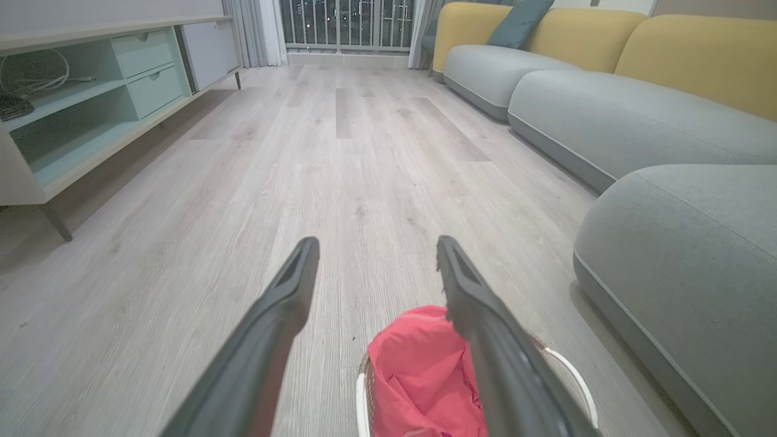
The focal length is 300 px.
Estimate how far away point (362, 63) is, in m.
3.756
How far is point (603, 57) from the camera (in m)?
1.783
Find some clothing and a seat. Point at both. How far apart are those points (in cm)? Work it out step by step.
Clothing: pixel (419, 373), depth ≈ 47.6 cm
Seat: pixel (680, 243), depth ≈ 47.7 cm
Difference across the image ≈ 48.8 cm
Depth difference = 47.7 - 47.6 = 0.1 cm
Total distance = sqrt(difference across the image^2 + depth difference^2) = sqrt(48.8^2 + 0.1^2) = 48.8 cm
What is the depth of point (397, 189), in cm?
117.3
